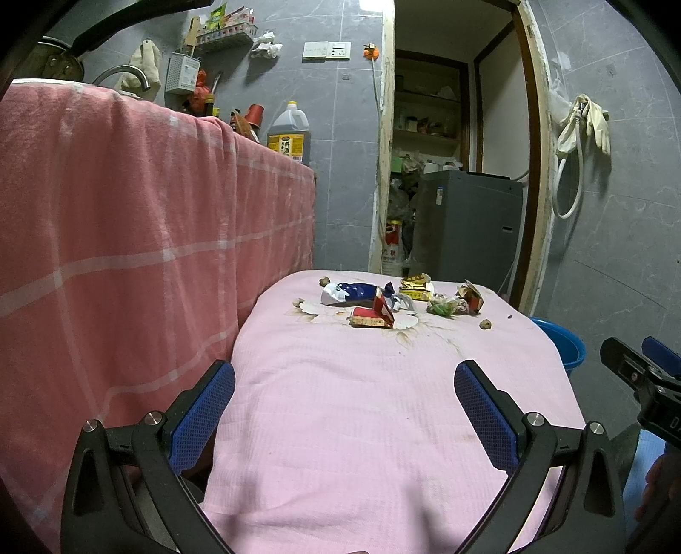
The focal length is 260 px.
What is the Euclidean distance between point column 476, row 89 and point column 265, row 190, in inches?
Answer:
Roughly 89.5 in
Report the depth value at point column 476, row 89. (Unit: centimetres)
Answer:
Roughly 151.4 cm
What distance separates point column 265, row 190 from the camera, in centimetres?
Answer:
Roughly 38.3 cm
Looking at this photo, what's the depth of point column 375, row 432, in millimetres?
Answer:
Roughly 182 mm
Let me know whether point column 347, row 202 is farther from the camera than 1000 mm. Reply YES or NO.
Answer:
NO
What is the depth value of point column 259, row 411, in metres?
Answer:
Roughly 0.200 m
